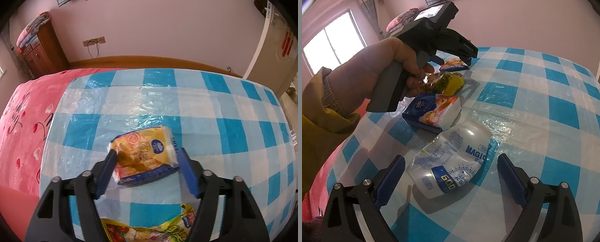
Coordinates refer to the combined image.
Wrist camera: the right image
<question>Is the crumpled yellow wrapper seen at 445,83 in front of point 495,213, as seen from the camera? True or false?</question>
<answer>false</answer>
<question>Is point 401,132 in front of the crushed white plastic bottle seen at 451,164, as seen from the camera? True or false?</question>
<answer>false</answer>
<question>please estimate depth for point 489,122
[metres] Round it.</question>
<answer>0.15 metres</answer>
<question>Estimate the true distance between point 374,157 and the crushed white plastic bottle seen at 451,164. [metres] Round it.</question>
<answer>0.14 metres</answer>
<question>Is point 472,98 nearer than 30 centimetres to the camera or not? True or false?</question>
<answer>true</answer>
